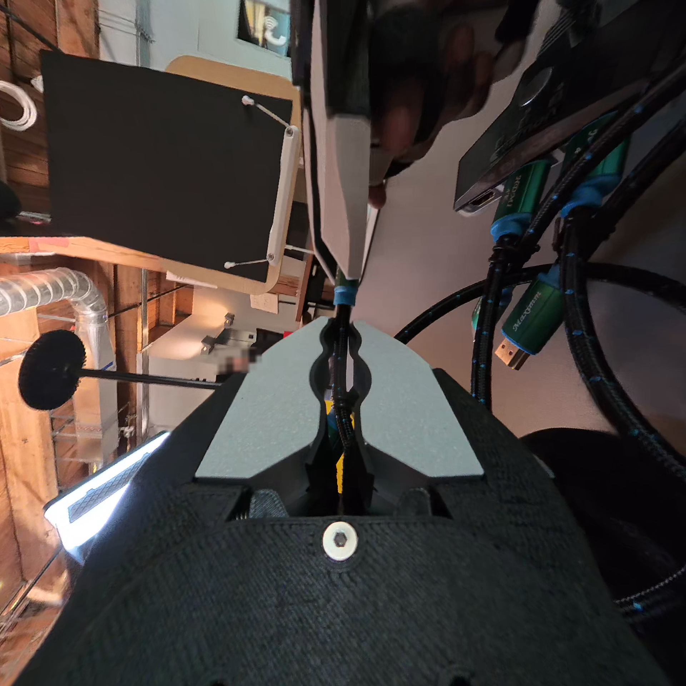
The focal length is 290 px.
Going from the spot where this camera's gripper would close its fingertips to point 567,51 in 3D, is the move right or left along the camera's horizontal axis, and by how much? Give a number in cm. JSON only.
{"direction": "right", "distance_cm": 8.5}

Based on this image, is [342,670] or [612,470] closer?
[342,670]

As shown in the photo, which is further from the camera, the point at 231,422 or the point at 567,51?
the point at 567,51

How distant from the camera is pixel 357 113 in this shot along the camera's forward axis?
9.7 centimetres

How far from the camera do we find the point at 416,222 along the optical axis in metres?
0.314

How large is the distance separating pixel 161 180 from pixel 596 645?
26.24 inches

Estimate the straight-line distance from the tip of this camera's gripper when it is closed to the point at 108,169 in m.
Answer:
0.629

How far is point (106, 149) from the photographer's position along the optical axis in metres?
0.501

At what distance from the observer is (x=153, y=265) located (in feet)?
8.445

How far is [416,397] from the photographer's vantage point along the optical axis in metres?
0.084

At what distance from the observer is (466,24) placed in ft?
0.378

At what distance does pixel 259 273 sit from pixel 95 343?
136.99 inches

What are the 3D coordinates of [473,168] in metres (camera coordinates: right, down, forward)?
(0.066, -0.087, 0.145)

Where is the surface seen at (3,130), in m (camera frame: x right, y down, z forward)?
(-2.953, -1.849, 2.505)

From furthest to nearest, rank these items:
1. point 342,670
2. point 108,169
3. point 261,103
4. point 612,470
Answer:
point 108,169 > point 261,103 > point 612,470 > point 342,670

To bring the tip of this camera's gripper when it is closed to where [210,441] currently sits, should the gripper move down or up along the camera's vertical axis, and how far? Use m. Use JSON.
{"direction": "down", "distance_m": 0.034}

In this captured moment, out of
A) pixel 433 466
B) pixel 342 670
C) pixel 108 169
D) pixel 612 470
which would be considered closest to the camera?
pixel 342 670

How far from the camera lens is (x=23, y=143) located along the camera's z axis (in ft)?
8.847

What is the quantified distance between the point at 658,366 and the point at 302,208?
99.04 inches

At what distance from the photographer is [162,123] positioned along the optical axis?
0.478 m

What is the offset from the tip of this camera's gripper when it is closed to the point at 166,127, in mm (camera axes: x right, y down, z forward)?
(-292, -349, 335)

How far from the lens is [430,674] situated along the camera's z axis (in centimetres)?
3.7

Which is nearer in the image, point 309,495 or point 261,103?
point 309,495

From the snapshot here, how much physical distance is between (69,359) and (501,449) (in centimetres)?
205.0

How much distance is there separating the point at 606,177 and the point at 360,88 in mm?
84

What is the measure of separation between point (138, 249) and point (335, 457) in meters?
0.605

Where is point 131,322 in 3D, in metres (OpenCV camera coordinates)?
(-3.391, -0.324, 4.619)
